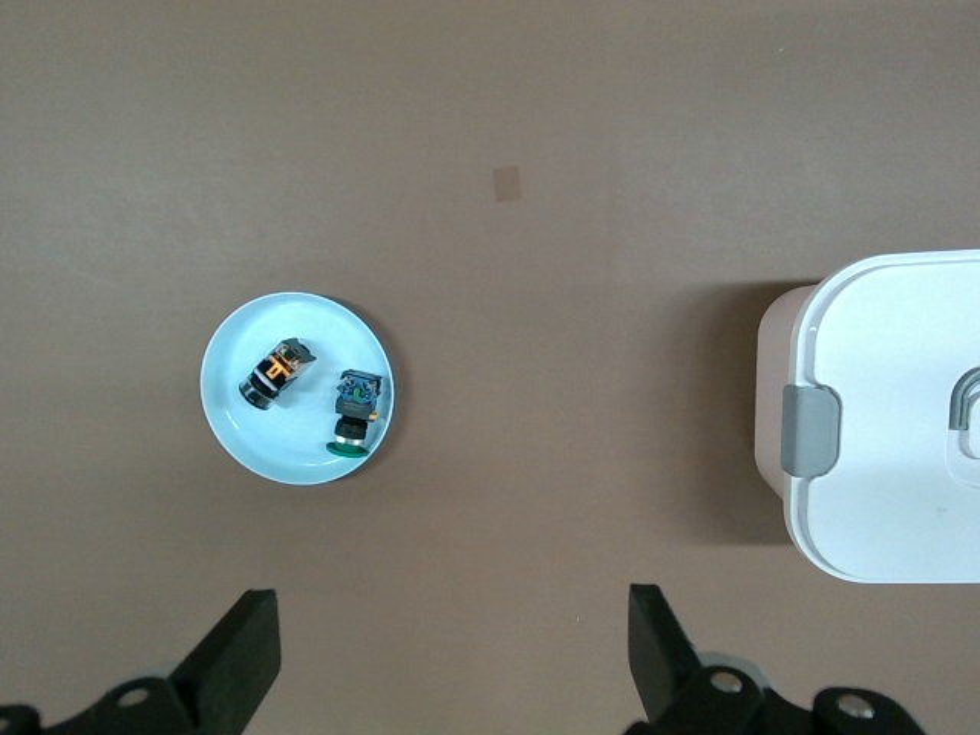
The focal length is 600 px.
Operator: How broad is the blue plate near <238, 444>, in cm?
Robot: Approximately 18.5 cm
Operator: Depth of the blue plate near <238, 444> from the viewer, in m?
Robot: Approximately 0.582 m
